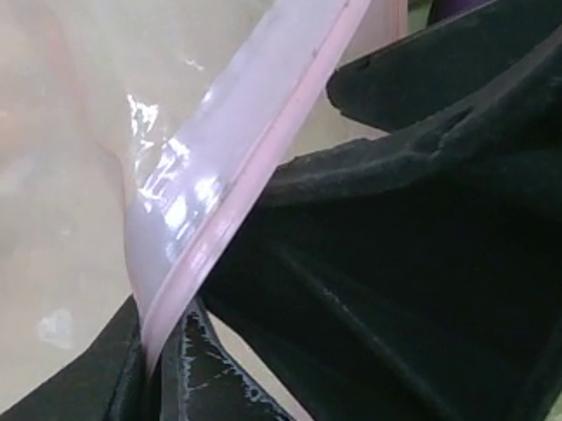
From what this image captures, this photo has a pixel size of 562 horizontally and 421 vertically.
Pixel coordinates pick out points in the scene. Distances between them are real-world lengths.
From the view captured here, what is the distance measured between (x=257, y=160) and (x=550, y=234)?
0.044 m

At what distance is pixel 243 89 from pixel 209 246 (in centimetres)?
2.8

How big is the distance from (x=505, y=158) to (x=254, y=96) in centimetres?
4.5

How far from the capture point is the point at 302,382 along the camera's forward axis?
0.134 meters

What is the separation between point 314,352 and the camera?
13.5 cm

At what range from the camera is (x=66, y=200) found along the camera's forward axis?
32.1cm

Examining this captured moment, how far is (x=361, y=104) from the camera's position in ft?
0.689

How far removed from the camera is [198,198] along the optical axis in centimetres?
11.8

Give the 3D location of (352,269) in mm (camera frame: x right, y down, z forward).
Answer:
(11, 9, 122)

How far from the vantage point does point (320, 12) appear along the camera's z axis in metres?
0.131

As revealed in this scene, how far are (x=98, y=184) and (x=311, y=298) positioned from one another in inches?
8.47

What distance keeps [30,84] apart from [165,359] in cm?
25.1

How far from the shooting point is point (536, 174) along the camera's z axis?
0.310ft

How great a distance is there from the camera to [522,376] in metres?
0.112

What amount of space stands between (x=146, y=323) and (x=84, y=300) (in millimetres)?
213

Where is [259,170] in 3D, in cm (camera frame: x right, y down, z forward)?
(-0.4, -0.6, 11.9)

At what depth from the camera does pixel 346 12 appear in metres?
0.131

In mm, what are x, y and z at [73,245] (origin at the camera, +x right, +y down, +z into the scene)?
(-91, 15, 319)
